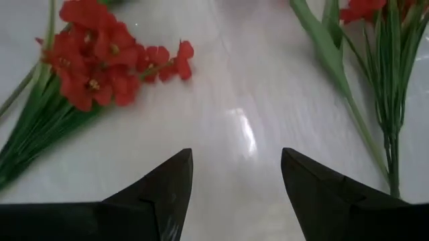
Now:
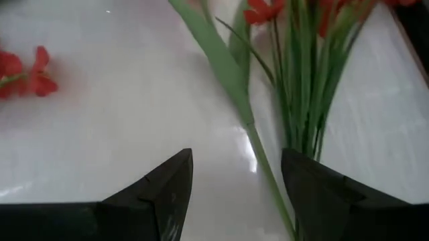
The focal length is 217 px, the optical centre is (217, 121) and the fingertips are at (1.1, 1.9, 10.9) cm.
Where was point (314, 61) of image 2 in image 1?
[402, 44]
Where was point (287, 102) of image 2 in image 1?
[378, 79]
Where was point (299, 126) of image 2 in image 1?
[390, 96]
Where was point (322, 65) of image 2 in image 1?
[409, 47]
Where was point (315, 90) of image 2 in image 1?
[403, 66]
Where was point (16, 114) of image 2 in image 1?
[161, 94]
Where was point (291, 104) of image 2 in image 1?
[381, 80]
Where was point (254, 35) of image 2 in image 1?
[348, 28]
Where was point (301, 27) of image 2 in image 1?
[392, 19]
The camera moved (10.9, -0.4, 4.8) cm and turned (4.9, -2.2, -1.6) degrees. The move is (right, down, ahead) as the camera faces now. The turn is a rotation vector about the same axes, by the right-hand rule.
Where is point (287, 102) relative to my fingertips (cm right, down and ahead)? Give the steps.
In image 1: (378, 79)
Lens distortion: small
With the camera's turn undone = (378, 79) rotated by (-4.9, 2.2, 1.6) degrees = (390, 102)
Disparity in x = 390 - 287 = 103 px
Pixels from centre = 390 - 217 = 173 px
Depth = (focal length * move right - pixels from centre * move ahead) / disparity = (217 * 10.9 - 173 * 4.8) / 103 = (2365.3 - 830.4) / 103 = 1534.9 / 103 = 14.9 cm
Right of the camera = (x - centre x) * depth / focal length = (287 - 217) * 14.9 / 217 = 4.8 cm
Down from the camera = (y - centre y) * depth / focal length = (102 - 121) * 14.9 / 217 = -1.3 cm
Offset = (right, down, depth) - fingertips = (4.8, -1.3, 14.9) - (1.1, 1.9, 10.9) = (3.7, -3.2, 4.0) cm
Would the fingertips close on that exact spot? no
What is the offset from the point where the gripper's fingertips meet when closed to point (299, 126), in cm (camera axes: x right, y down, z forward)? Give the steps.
In image 1: (390, 96)
Lens distortion: small
With the camera's turn undone = (390, 96) rotated by (-4.9, 2.2, 1.6) degrees = (403, 119)
Disparity in x = 403 - 299 = 104 px
Pixels from centre = 403 - 217 = 186 px
Depth = (focal length * move right - pixels from centre * move ahead) / disparity = (217 * 10.9 - 186 * 4.8) / 104 = (2365.3 - 892.8) / 104 = 1472.5 / 104 = 14.2 cm
Right of the camera = (x - centre x) * depth / focal length = (299 - 217) * 14.2 / 217 = 5.4 cm
Down from the camera = (y - centre y) * depth / focal length = (126 - 121) * 14.2 / 217 = 0.3 cm
Offset = (right, down, depth) - fingertips = (5.4, 0.3, 14.2) - (1.1, 1.9, 10.9) = (4.3, -1.6, 3.3) cm
Would the fingertips close on that exact spot? no
